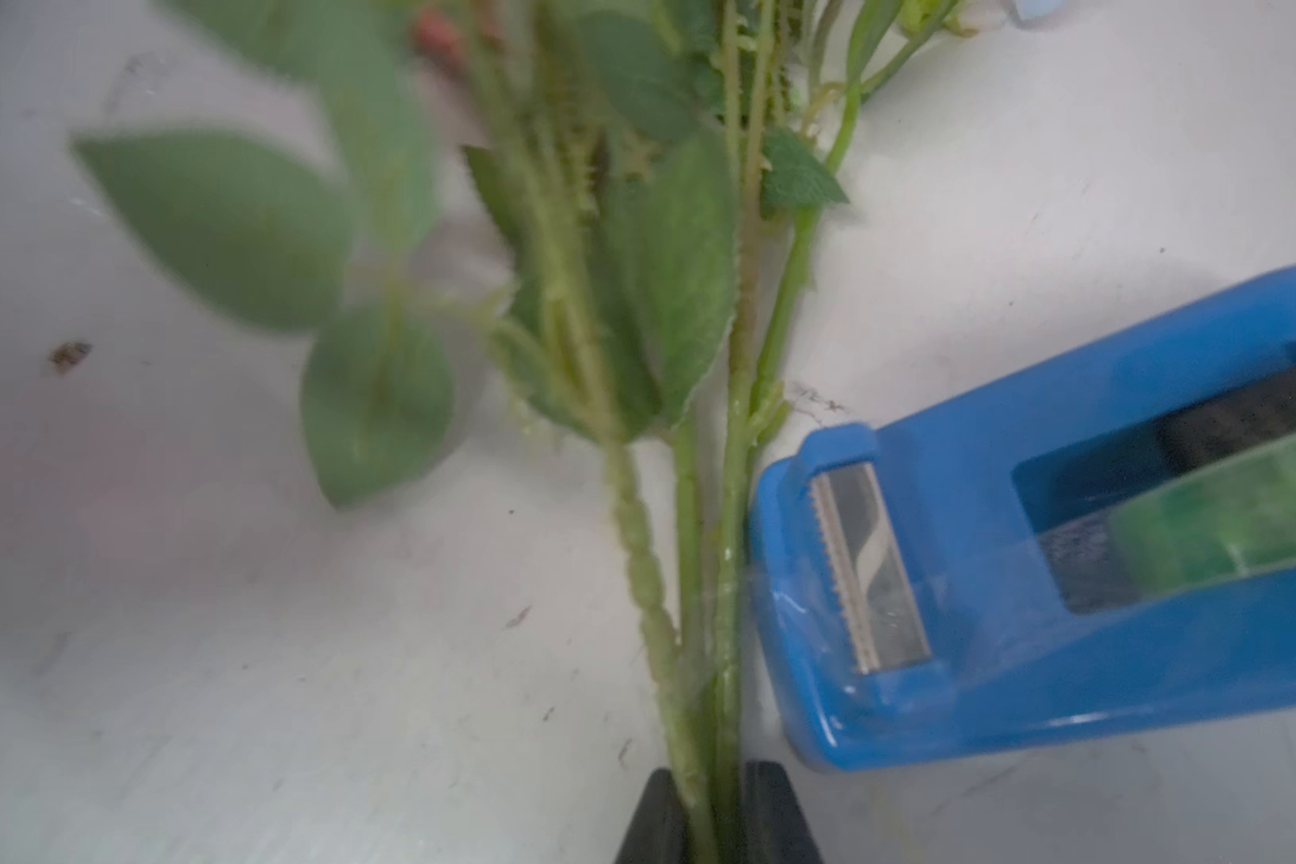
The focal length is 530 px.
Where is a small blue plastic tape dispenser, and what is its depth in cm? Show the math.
Pixel: (1108, 549)
Endpoints: (1068, 353), (1131, 730)
Size in the image = sqrt((1131 - 1068)**2 + (730 - 353)**2) = 382 px
True size ~ 5.4 cm
Depth = focal length * true size / size in the image = 530 * 5.4 / 382 = 7.5 cm
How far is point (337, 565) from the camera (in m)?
0.115
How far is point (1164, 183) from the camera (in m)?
0.142
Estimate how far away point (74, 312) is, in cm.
14.1
